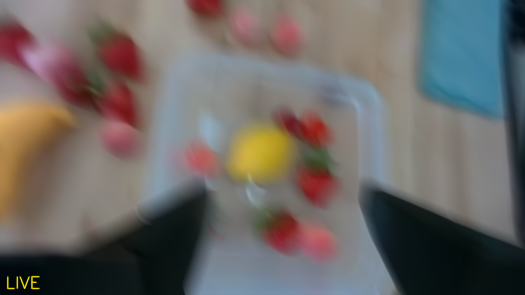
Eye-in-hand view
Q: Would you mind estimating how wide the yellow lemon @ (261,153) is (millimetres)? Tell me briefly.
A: Approximately 47mm.
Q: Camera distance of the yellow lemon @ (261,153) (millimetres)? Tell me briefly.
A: 217mm, roughly.
